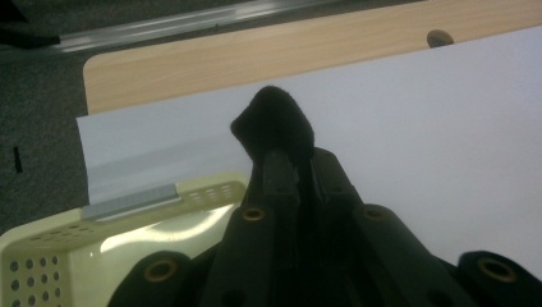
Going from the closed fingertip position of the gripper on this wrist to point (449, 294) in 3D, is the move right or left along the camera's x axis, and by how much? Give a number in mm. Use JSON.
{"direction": "right", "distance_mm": 21}

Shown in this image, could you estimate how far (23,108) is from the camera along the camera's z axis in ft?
3.344

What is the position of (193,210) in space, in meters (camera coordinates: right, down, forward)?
(-0.087, 0.064, 0.312)

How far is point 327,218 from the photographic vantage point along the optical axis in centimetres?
7.9

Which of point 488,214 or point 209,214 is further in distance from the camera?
point 488,214

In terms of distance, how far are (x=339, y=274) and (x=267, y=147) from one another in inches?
2.22

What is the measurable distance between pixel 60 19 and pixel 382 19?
1.297 metres

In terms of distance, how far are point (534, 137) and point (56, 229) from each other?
0.599 meters

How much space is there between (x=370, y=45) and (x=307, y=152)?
40.2 centimetres

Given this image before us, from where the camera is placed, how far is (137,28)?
1.166 m

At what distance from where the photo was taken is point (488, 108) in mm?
408

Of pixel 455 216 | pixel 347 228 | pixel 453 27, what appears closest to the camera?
pixel 347 228

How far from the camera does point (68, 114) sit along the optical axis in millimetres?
1028

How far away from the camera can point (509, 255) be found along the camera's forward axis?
34.9cm

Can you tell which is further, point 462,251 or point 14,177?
point 14,177

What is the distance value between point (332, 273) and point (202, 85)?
1.160ft

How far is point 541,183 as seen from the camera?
38.3cm

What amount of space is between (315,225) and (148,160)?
295 millimetres

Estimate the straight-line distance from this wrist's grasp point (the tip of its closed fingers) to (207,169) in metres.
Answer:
0.239

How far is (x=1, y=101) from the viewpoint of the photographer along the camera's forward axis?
101.7 cm

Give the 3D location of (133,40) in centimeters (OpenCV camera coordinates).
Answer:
(-57.7, -47.6, 115.6)

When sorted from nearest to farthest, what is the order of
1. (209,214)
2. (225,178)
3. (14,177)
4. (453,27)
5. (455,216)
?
1. (225,178)
2. (209,214)
3. (455,216)
4. (453,27)
5. (14,177)

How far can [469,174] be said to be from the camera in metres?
0.375

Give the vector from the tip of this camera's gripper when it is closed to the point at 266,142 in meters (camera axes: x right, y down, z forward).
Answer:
(-0.012, -0.012, 0.004)

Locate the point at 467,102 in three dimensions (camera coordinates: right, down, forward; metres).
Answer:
(0.289, -0.075, 0.406)

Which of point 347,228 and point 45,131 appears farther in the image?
point 45,131

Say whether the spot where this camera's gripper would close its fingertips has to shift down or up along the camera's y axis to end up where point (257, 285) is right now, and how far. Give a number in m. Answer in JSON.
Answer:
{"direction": "down", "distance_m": 0.017}
